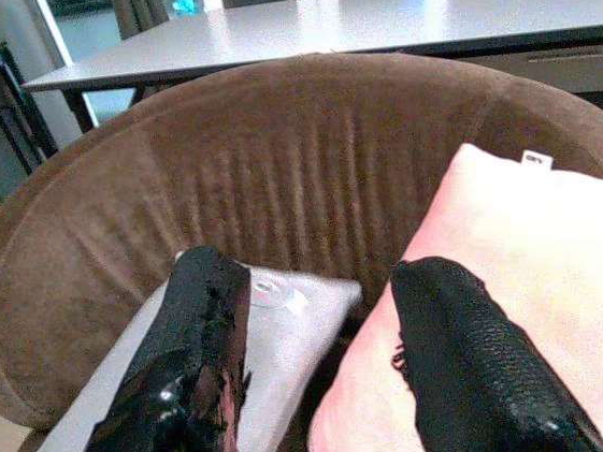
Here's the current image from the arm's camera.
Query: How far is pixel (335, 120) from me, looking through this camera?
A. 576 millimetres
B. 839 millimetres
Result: A.
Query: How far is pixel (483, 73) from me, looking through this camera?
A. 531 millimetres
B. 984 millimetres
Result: A.
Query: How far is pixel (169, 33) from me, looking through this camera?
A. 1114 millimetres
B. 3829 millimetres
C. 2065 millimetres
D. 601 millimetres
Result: A.
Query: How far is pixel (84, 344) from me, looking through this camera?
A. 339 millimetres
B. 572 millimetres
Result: B.
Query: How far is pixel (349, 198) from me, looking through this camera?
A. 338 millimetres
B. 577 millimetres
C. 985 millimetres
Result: B.
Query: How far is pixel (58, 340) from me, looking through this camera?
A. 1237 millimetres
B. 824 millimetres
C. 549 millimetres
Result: C.
